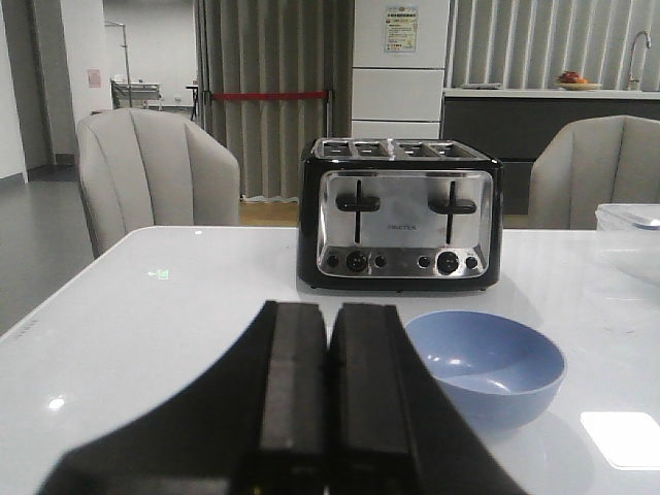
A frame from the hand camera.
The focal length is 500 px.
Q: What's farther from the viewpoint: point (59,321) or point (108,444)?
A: point (59,321)
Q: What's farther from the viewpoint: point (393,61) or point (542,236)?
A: point (393,61)
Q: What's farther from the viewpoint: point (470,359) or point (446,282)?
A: point (446,282)
